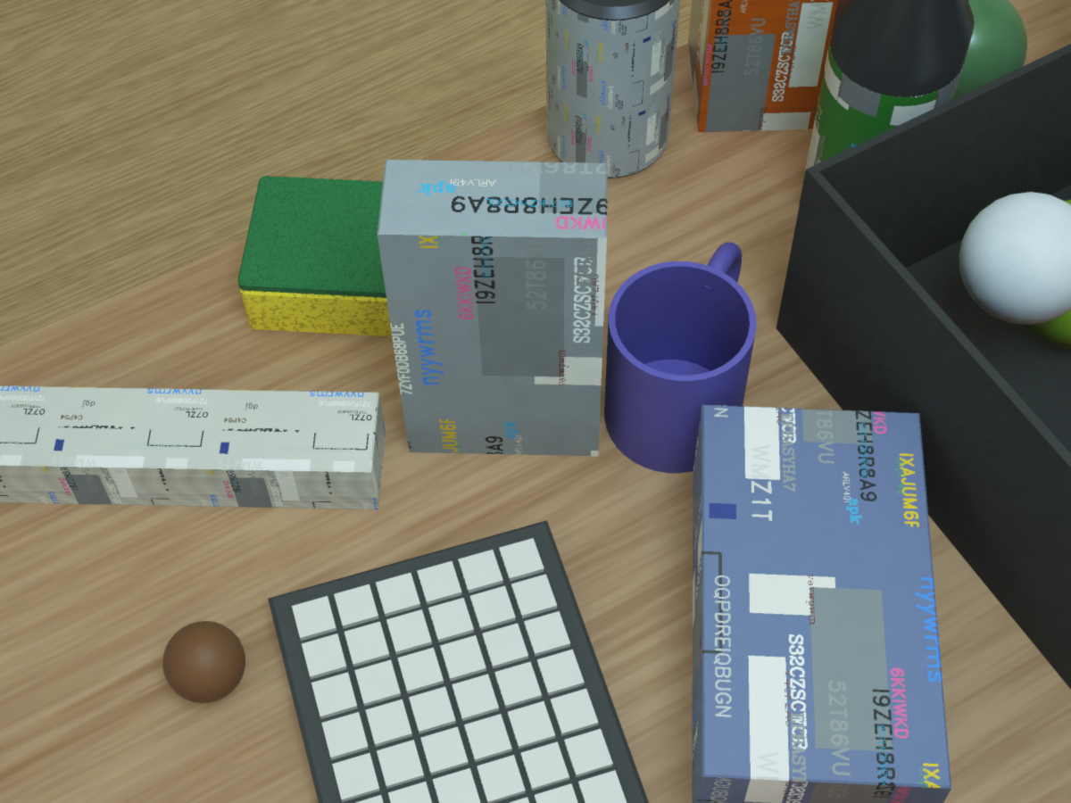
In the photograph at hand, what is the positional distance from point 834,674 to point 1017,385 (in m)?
0.217

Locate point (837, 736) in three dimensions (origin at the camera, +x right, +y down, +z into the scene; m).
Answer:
(0.118, 0.131, 0.645)

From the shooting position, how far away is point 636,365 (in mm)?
720

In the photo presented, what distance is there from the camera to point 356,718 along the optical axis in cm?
69.8

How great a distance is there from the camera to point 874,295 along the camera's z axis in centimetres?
72.1

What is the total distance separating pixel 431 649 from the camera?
0.715m

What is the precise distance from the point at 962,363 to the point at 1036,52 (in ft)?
1.063

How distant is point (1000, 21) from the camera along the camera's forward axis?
85.3 cm

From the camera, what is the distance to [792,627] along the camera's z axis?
2.200 ft

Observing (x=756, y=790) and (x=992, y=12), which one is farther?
(x=992, y=12)

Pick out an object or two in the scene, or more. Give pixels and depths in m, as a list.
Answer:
- mug [676,340]: 0.798 m

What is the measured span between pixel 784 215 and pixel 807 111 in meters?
0.063

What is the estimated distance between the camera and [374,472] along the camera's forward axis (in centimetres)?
75.3

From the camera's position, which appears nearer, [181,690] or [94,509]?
[181,690]

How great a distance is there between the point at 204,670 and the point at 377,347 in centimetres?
19.9

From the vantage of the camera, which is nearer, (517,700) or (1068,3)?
(517,700)

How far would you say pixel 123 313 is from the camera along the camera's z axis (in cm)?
83.5

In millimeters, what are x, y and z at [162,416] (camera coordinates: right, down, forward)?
(-171, 7, 759)
